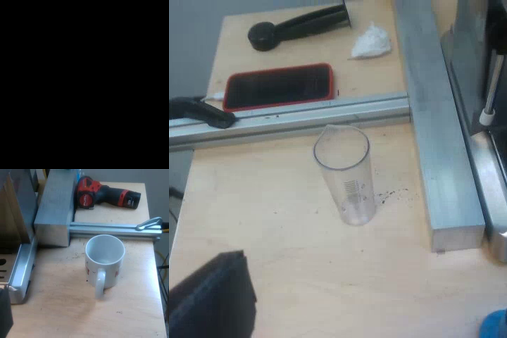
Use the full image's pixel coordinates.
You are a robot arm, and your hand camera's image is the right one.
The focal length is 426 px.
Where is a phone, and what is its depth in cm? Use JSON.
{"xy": [280, 86], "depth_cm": 59.2}
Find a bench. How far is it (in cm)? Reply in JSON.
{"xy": [290, 232], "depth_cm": 47.3}
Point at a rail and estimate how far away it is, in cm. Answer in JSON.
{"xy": [290, 118], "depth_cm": 53.8}
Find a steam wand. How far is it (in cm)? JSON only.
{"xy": [492, 77], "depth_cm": 38.8}
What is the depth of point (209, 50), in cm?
141.7
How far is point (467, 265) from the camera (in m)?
0.433
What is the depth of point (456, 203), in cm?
41.8
